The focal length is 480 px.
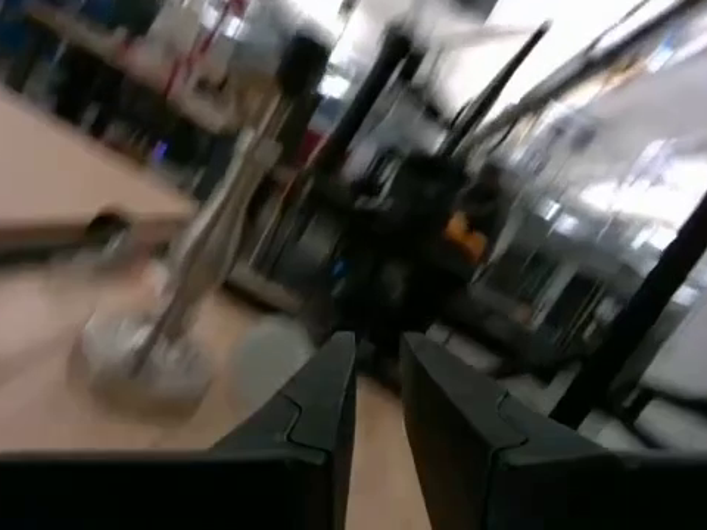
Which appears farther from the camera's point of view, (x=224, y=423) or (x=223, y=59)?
(x=223, y=59)

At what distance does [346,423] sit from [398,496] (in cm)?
48.1

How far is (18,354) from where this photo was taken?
375 mm

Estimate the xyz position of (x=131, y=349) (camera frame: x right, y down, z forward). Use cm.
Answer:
(-19.3, 7.4, 40.5)

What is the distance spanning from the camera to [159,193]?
41.29 inches

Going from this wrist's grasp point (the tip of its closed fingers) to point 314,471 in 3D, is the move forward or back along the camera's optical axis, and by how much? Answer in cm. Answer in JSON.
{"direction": "back", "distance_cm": 6.5}

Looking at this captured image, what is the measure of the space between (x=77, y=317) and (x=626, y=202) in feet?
11.724

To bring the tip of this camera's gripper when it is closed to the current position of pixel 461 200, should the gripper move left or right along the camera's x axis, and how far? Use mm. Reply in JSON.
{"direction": "right", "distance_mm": 129}

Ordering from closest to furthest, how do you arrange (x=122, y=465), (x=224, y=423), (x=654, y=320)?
(x=122, y=465) → (x=224, y=423) → (x=654, y=320)

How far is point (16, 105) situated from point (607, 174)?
339.0 centimetres

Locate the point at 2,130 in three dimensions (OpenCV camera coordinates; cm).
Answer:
(-64.1, -24.6, 83.8)

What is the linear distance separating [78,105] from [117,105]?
275 millimetres

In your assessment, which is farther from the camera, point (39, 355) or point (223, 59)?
point (223, 59)

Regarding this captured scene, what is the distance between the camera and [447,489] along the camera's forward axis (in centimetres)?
7.4

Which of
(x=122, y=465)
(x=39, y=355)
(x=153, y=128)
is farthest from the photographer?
(x=153, y=128)

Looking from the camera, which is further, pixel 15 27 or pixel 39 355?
pixel 15 27

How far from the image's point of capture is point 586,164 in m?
3.356

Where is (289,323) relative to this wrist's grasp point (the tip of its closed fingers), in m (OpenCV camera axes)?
(-0.113, 0.077, 0.680)

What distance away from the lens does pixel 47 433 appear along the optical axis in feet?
1.051

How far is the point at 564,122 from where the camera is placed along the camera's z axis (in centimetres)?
335.4

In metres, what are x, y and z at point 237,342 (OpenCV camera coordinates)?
(-0.154, 0.103, 0.629)

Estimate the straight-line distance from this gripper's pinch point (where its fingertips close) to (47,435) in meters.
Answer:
0.318

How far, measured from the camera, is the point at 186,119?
2668 mm

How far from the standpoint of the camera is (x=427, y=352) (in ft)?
0.304

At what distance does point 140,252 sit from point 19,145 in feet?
1.161

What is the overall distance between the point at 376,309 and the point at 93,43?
237.1 cm

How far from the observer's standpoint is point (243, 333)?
663 mm
